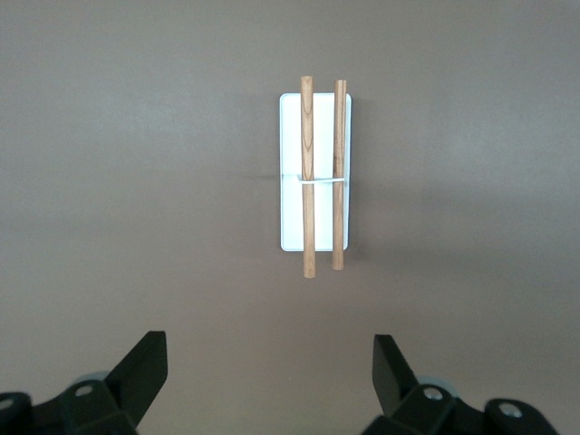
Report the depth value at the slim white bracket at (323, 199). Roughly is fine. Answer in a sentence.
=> From the lens, the slim white bracket at (323, 199) is about 52 centimeters away.
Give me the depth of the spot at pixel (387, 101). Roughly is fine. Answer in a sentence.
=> The estimated depth of the spot at pixel (387, 101) from the camera is 53 centimeters.
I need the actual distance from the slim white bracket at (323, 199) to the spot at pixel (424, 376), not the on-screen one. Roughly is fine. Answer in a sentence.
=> The direct distance between the slim white bracket at (323, 199) and the spot at pixel (424, 376) works out to 37 centimeters.
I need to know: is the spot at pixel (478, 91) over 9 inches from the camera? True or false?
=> true
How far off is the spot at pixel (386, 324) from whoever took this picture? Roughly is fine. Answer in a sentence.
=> The spot at pixel (386, 324) has a depth from the camera of 59 centimeters.
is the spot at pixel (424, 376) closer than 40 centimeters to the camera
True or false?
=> false
